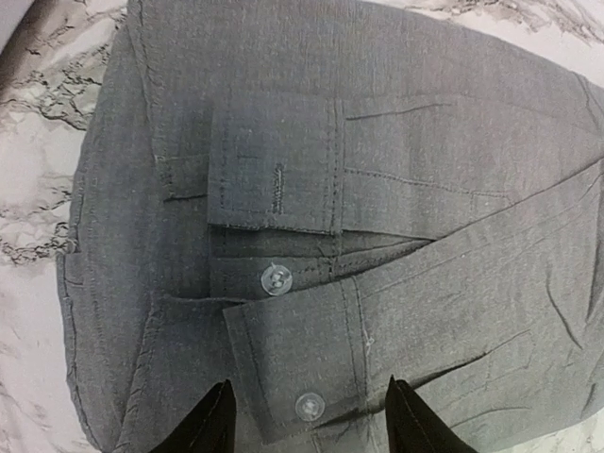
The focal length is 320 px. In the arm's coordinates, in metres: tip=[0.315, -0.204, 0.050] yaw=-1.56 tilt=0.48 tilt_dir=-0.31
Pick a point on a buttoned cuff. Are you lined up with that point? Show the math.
Buttoned cuff: at (293, 349)
Going straight down, the gripper lands at: (301, 369)
Error right in the image ≈ -0.003 m
Error up in the image ≈ 0.009 m
Image right, in the arm's axes = (cos(yaw), sin(yaw)) = (cos(-1.56), sin(-1.56)) = (0.011, -1.000)
Image up, in the arm's axes = (-sin(yaw), cos(yaw)) = (1.000, 0.011)
Move = error right * image right + error up * image up = -0.003 * (0.011, -1.000) + 0.009 * (1.000, 0.011) = (0.009, 0.003) m
New position = tip + move = (0.315, -0.204) + (0.009, 0.003) = (0.324, -0.201) m
Length of the move = sqrt(0.009^2 + 0.003^2) = 0.009 m
Lined up (within 0.02 m)? 0.009 < 0.02, so yes
